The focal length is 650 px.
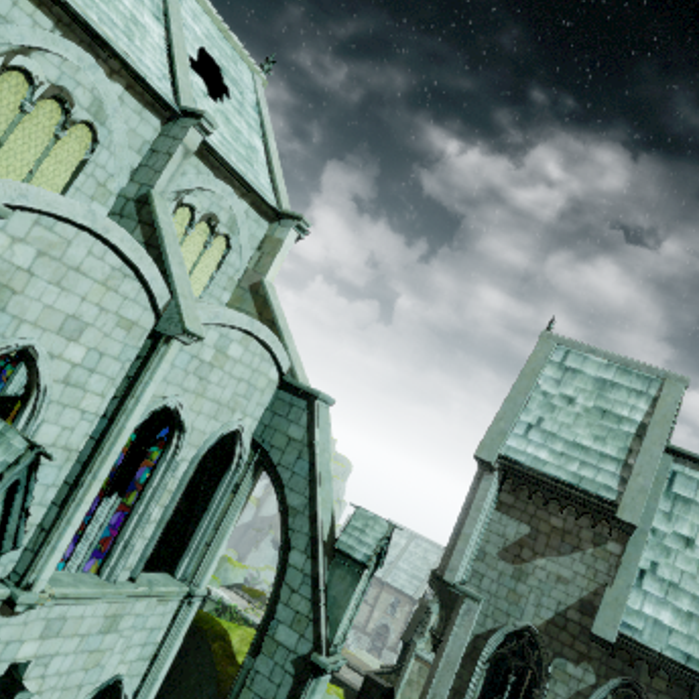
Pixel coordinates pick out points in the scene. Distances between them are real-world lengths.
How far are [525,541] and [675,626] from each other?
4825 millimetres

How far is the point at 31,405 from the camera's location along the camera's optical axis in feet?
45.5

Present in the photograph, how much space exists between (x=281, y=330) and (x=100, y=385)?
23.2 ft

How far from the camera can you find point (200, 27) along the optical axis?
22.0 metres

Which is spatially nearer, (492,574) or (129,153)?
(129,153)

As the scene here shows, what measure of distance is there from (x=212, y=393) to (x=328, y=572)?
5.71 metres

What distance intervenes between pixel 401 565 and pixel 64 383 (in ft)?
240

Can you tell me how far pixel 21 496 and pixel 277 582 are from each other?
11618 mm

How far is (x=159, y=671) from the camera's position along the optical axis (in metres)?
19.6

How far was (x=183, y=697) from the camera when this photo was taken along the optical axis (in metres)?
20.1

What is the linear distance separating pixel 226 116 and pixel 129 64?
5.63 metres

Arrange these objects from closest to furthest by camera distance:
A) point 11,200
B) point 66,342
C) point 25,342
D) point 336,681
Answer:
1. point 11,200
2. point 25,342
3. point 66,342
4. point 336,681

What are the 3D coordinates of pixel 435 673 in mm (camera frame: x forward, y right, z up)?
(21244, 2827, -9777)

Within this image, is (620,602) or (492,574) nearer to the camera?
(620,602)

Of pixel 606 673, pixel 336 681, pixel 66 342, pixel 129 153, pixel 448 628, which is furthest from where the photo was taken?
pixel 336 681

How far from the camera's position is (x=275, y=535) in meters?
84.2

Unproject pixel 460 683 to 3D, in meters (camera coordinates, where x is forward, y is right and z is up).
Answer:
(21.20, 3.57, -10.09)

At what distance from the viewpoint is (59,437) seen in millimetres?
14708

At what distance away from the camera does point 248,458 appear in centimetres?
2033

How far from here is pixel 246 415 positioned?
19850 millimetres

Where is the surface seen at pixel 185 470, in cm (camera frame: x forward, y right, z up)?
(1841, -420, -305)

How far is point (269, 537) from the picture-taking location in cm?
8435

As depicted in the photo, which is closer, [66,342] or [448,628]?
[66,342]
